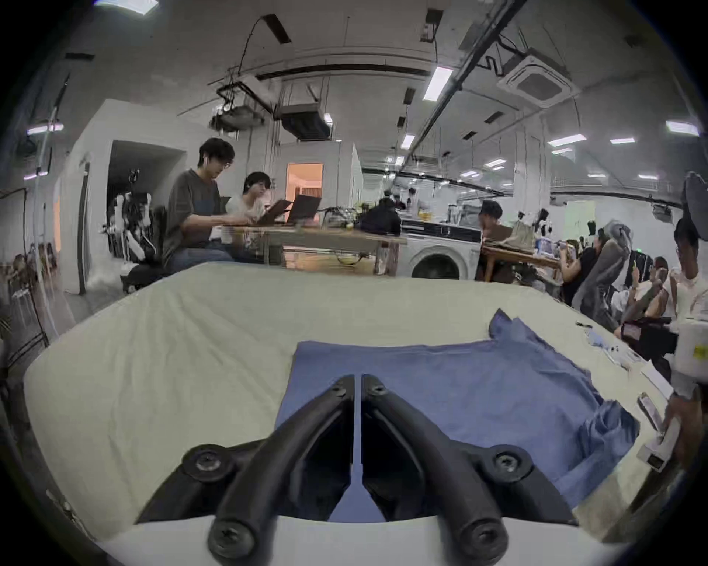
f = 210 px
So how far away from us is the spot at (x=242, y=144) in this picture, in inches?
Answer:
About 182.1 inches from the camera.
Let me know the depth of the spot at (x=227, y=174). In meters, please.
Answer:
About 4.419 meters from the camera.
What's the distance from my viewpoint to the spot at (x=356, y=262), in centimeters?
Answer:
Its depth is about 175.6 centimeters.
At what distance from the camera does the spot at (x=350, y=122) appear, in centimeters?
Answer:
I'd say 624.4 centimeters.
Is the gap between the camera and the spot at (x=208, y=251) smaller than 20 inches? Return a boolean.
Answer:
False
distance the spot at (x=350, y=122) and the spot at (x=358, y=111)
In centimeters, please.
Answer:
I get 50.7 centimeters.
